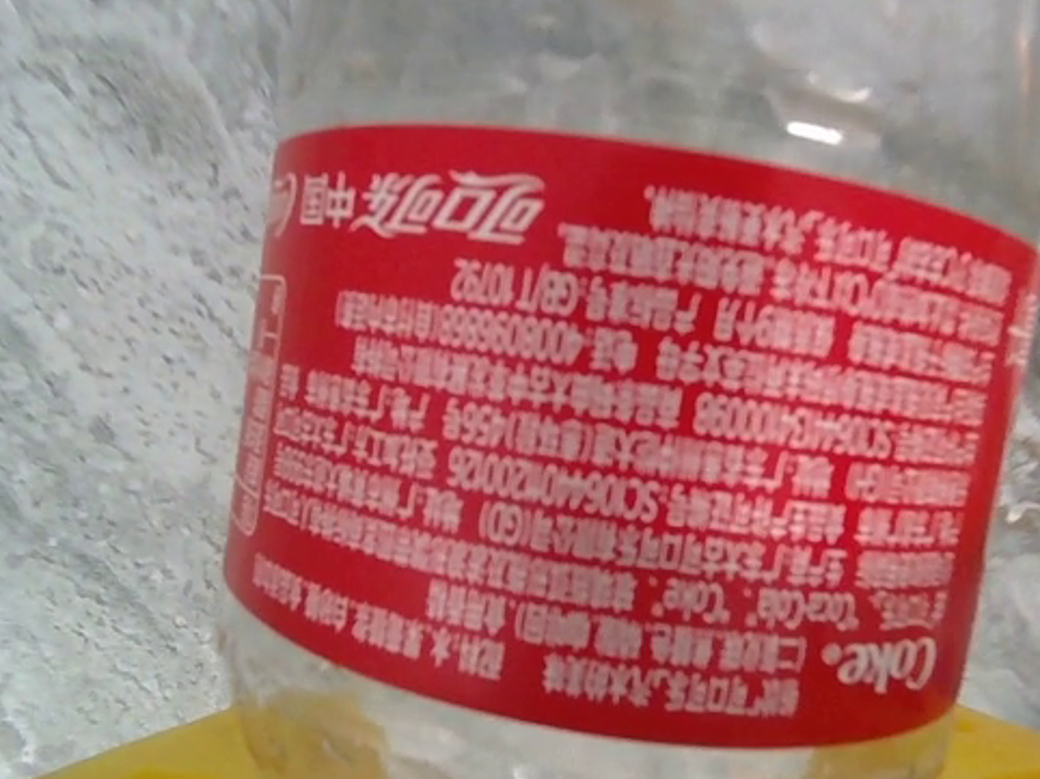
Question: How far should the jaws open to grab the red label? (Unit: centimetres) Answer in JSON.
Answer: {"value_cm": 3.9}

Question: The red label: how long? (Unit: centimetres) Answer in JSON.
Answer: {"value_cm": 6.3}

Question: How far back from the lens is the red label? (Unit: centimetres) Answer in JSON.
Answer: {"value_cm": 5.6}

